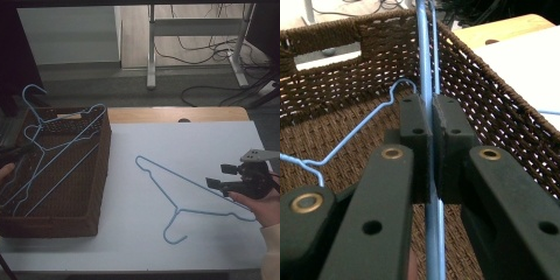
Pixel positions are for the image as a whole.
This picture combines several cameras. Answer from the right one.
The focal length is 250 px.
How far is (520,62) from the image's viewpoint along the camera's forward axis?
515mm

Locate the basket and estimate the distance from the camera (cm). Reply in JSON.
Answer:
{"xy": [280, 174], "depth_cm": 27.7}

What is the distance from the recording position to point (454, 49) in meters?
0.300

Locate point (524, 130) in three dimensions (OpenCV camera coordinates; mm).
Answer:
(101, -10, 249)

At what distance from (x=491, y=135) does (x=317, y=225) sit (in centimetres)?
26.2

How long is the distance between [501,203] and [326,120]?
0.312m

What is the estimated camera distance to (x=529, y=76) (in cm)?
48.7

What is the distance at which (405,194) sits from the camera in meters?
0.064

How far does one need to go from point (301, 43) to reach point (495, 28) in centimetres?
51.2

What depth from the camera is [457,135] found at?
87mm

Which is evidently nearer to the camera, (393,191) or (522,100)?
(393,191)

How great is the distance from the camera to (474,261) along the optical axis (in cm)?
25.3

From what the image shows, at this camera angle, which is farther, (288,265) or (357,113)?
(357,113)

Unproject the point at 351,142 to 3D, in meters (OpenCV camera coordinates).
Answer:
(-0.087, 0.004, 0.319)

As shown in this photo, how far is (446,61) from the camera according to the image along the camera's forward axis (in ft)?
1.052

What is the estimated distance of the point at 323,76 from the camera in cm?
31.3

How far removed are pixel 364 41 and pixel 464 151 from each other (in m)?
0.271

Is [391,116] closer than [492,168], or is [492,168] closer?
[492,168]
